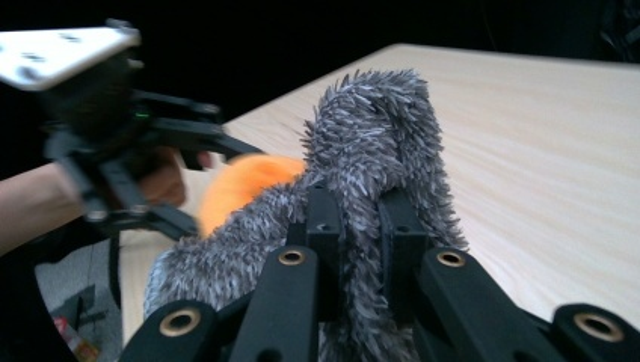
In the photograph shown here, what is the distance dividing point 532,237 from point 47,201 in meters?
0.40

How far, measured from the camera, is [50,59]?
17.6 cm

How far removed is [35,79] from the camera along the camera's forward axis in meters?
0.17

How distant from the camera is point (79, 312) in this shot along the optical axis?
125.5 centimetres

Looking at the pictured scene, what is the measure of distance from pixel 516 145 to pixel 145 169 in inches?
13.33

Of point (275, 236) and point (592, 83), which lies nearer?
point (275, 236)

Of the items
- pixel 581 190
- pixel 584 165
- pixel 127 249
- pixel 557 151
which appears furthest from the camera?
pixel 127 249

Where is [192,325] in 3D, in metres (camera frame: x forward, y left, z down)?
(0.055, 0.022, 0.024)

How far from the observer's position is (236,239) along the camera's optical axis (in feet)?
0.29

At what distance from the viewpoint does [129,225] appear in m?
0.19

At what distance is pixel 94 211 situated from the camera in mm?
181

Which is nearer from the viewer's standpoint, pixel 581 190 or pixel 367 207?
pixel 367 207

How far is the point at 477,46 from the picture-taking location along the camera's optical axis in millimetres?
1414

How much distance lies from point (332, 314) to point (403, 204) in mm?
32

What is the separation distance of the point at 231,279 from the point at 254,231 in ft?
0.05

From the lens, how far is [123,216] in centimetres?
18.6

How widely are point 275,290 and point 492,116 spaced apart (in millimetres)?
395

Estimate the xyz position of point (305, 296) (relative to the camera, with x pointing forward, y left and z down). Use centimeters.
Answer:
(5.7, 0.2, 2.0)

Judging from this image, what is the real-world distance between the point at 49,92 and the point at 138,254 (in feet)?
0.72

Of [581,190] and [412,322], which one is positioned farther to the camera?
[581,190]

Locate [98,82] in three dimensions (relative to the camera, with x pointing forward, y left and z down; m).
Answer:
(0.196, 0.133, -0.059)

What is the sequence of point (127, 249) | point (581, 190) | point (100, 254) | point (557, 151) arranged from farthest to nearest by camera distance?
point (100, 254) > point (127, 249) > point (557, 151) > point (581, 190)

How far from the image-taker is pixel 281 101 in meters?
0.61
